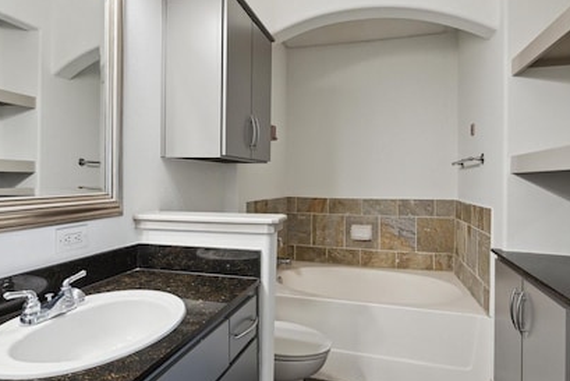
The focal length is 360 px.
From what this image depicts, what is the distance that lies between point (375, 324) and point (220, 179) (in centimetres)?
139

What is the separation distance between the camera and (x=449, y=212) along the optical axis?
326cm

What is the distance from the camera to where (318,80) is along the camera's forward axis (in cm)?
365

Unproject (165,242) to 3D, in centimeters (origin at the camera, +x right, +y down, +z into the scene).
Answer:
(-52, 22, 154)

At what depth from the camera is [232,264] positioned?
4.73 ft

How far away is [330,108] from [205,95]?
2118mm

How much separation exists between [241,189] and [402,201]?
1.61 meters

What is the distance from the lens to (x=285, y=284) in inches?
119

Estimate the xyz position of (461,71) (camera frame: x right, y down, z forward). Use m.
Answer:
(1.48, -1.00, 3.13)

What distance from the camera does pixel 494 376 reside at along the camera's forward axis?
2.11 m

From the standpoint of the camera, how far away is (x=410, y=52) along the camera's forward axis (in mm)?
3402

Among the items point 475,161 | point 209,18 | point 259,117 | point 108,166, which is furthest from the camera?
point 475,161

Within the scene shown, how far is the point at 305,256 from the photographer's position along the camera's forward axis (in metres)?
3.57

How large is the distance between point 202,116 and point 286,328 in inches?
51.6

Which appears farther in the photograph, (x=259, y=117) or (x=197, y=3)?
(x=259, y=117)

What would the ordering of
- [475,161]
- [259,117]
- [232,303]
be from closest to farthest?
[232,303] → [259,117] → [475,161]

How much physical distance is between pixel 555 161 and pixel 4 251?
2033 mm

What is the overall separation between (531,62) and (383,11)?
939 mm

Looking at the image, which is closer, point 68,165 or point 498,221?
point 68,165

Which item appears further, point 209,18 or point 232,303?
point 209,18

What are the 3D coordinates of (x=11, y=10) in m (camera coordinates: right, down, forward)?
(-0.81, -0.53, 1.05)

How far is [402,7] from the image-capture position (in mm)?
2301

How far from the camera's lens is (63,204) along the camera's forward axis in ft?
3.90
